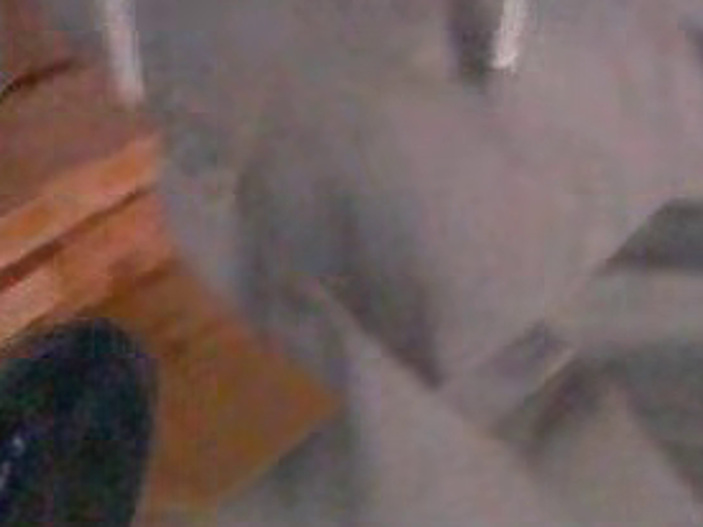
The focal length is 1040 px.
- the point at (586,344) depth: 92.6 centimeters
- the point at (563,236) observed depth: 98.2 centimeters
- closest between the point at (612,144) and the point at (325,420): the point at (325,420)
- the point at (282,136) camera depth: 98.7 centimeters
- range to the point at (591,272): 96.7 centimeters
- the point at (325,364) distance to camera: 87.8 centimeters
